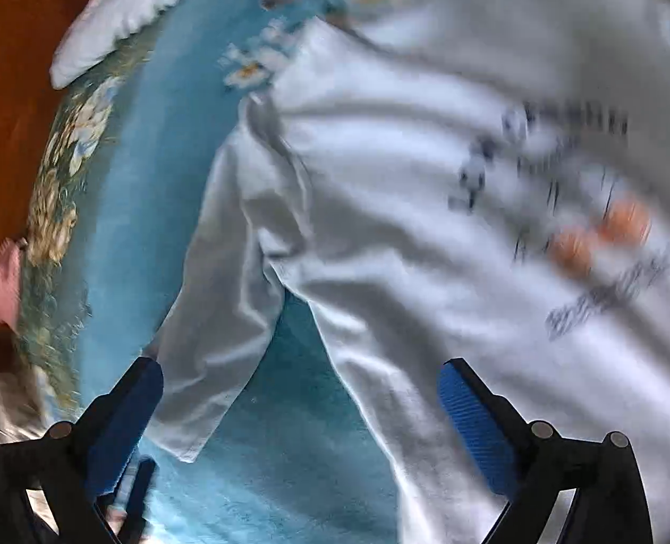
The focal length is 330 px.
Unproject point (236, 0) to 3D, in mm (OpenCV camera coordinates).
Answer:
(-108, -329, 279)

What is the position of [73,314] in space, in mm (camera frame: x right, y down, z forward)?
(-335, 57, 319)

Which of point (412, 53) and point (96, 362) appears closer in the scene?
point (412, 53)

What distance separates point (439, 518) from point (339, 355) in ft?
0.346

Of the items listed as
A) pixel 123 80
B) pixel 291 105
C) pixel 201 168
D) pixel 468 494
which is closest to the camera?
pixel 468 494

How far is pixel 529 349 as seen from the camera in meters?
0.128

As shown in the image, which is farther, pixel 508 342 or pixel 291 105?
pixel 291 105

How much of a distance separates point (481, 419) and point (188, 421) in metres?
0.175

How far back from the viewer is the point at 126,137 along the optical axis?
32.1cm

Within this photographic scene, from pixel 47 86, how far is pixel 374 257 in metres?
0.980

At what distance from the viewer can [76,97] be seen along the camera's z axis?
48.4 cm

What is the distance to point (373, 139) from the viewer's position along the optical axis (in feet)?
0.584

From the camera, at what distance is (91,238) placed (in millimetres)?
320

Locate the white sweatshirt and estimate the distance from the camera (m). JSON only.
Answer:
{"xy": [432, 220], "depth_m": 0.158}

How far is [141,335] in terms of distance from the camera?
9.62 inches

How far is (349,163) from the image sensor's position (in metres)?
0.184

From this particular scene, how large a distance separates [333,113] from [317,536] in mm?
271

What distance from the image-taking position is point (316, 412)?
6.61 inches
